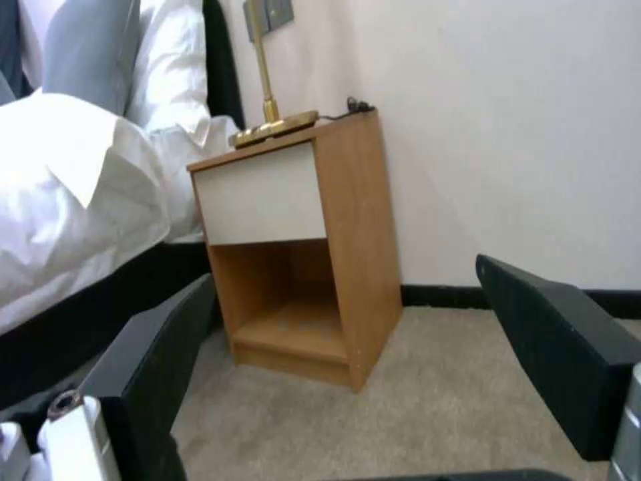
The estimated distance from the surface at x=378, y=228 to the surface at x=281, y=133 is 29.6 centimetres.
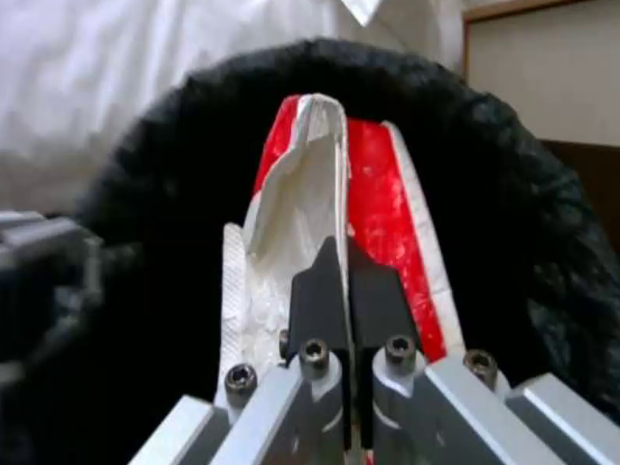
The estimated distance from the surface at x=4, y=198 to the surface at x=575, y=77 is 72.9 centimetres.
